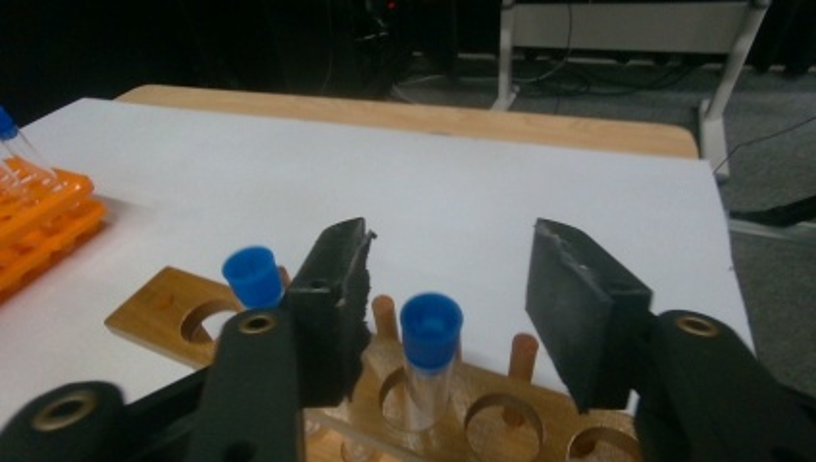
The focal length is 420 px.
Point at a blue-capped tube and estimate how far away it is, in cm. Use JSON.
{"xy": [432, 312], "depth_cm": 9.3}
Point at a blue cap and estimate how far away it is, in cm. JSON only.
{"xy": [251, 274], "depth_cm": 13.0}
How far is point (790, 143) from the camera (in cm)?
135.9
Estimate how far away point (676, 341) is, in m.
0.062
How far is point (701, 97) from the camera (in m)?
1.634
